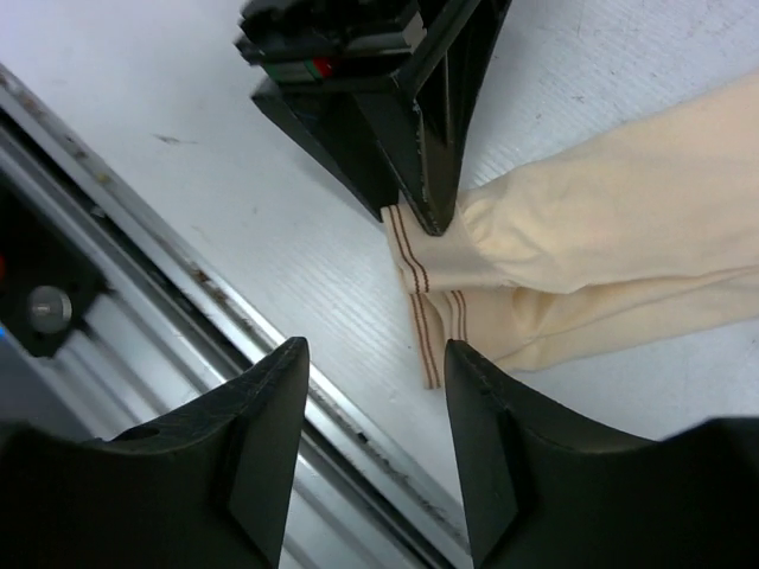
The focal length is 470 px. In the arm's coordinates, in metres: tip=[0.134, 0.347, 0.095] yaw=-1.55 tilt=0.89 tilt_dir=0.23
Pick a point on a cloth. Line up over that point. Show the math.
Cloth: at (614, 243)
Going straight down, the gripper lands at: (413, 319)
Offset right in the image ≈ 0.094 m
Offset up in the image ≈ 0.036 m
Image right, in the arm's axes = (cos(yaw), sin(yaw)) = (cos(-1.55), sin(-1.55)) = (0.021, -1.000)
Image up, in the arm's axes = (-sin(yaw), cos(yaw)) = (1.000, 0.021)
Move = offset right × image right + offset up × image up = 0.094 × (0.021, -1.000) + 0.036 × (1.000, 0.021) = (0.038, -0.093) m
Goal = tip + move = (0.134, 0.347) + (0.038, -0.093) = (0.172, 0.254) m
Length of the move = √(0.038² + (-0.093)²) = 0.100 m
Lined up before moving (within 0.02 m)? 0.100 ≥ 0.02, so no
